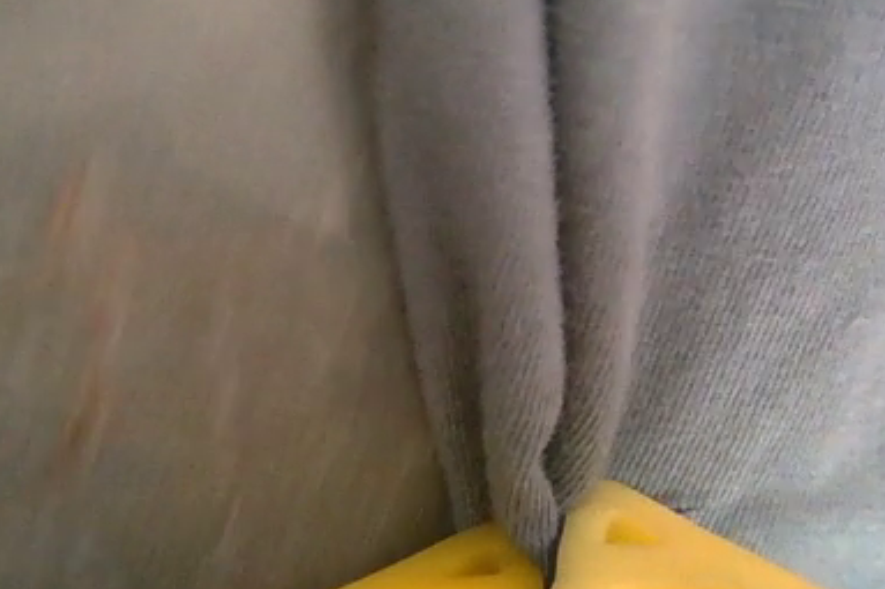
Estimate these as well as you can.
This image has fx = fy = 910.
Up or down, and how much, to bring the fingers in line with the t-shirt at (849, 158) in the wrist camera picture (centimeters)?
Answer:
3.1 centimetres up
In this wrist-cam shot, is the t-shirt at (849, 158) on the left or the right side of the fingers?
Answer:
right
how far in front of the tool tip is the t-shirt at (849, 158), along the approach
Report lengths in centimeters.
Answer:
2.9 centimetres
